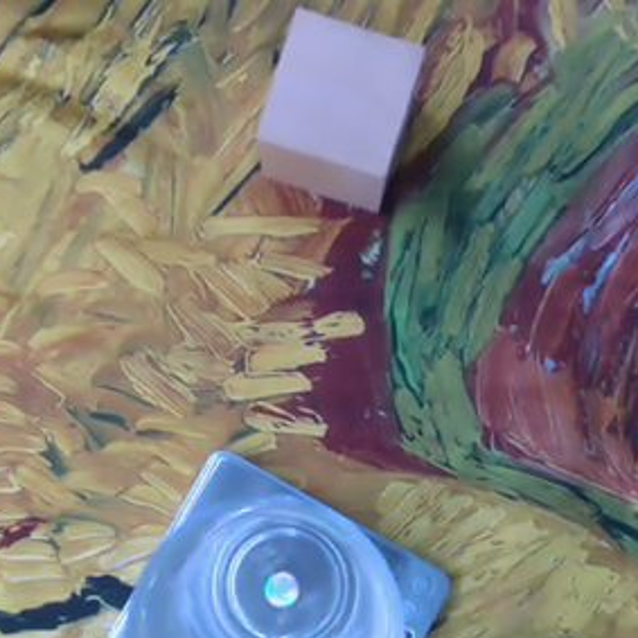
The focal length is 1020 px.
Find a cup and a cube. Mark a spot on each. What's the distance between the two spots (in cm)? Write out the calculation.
Cup: pixel (280, 591), depth ~ 46.5 cm
Cube: pixel (343, 104), depth ~ 43.0 cm
Offset in the image plane ~ 21.4 cm
Depth offset = 46.5 - 43.0 = 3.5 cm
Straight-line distance = sqrt(offset in the image plane**2 + depth offset**2) = sqrt(21.4**2 + 3.5**2) = 21.7 cm
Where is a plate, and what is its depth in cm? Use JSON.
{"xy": [404, 600], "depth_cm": 46.5}
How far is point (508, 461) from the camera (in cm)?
47.7
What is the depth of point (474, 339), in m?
0.484
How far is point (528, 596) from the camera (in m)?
0.474
